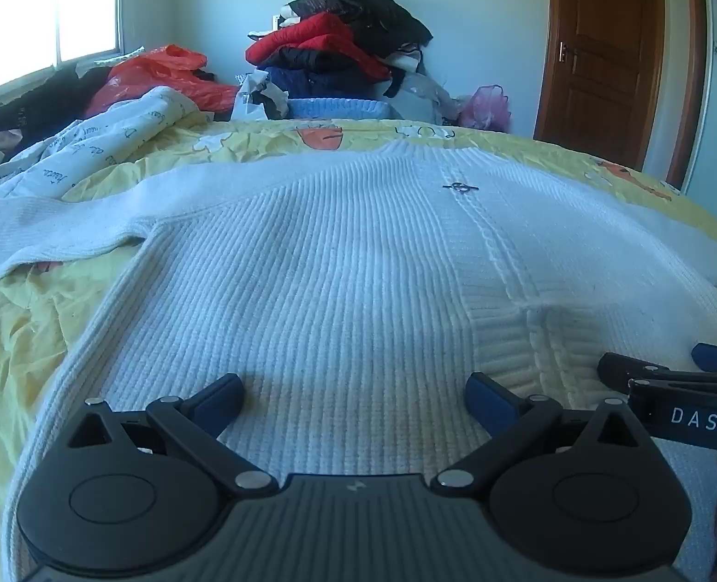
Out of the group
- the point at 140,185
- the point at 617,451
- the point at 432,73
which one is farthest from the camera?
the point at 432,73

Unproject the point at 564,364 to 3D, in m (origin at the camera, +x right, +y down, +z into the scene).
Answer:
(0.103, 0.037, 0.147)

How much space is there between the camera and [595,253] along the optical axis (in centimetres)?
23.1

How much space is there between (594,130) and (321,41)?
1.776m

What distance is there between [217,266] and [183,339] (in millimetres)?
61

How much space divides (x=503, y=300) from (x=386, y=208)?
0.128 meters

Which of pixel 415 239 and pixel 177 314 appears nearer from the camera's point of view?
pixel 177 314

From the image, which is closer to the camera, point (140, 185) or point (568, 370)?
point (568, 370)

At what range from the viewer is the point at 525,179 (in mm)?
341

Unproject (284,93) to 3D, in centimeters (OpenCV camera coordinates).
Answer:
(-17.8, -47.8, 71.7)

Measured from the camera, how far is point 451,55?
168.2cm

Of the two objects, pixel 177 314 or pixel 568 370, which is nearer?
pixel 568 370

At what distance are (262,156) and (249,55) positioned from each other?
1.564 m

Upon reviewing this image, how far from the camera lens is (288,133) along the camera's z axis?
44.9 centimetres

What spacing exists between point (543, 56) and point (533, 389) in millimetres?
2304

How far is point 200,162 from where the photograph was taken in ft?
1.156

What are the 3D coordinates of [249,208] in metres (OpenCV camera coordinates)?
(-0.089, -0.067, 0.265)

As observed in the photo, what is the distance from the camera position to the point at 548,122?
5.722 feet

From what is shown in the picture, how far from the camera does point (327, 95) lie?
131.0 centimetres

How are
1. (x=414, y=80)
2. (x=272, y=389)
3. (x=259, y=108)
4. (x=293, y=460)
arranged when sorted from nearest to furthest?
(x=293, y=460) < (x=272, y=389) < (x=259, y=108) < (x=414, y=80)

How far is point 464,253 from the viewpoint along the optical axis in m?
0.219

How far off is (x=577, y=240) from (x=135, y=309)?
32.6 centimetres

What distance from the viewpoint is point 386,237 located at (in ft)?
0.765
